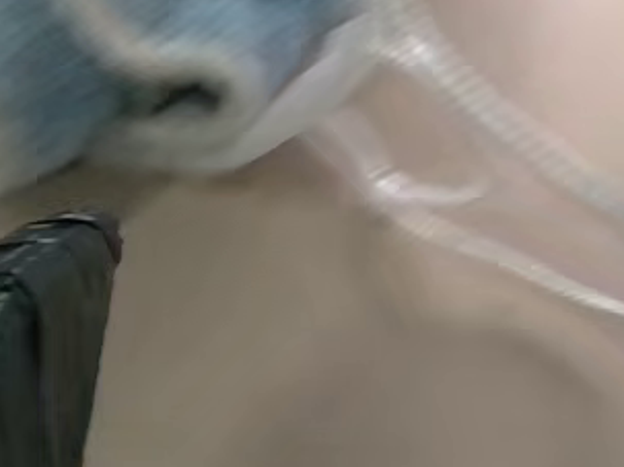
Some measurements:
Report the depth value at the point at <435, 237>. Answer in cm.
16.4
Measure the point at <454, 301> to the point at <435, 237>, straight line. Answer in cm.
1.5
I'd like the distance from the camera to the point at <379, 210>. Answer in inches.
6.6
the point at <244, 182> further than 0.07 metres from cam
yes
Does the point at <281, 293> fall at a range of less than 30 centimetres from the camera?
yes
